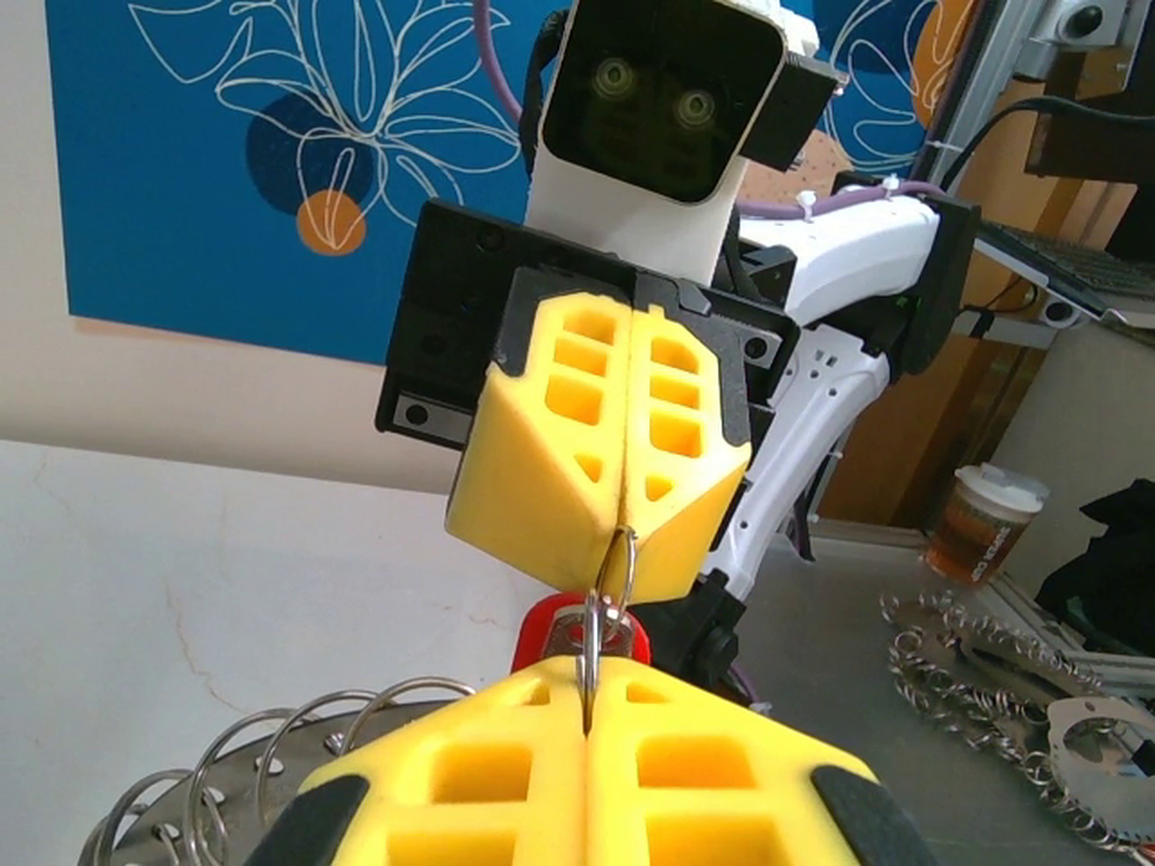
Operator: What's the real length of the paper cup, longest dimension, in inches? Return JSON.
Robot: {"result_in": 5.5}
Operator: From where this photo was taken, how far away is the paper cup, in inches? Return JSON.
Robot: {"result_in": 32.0}
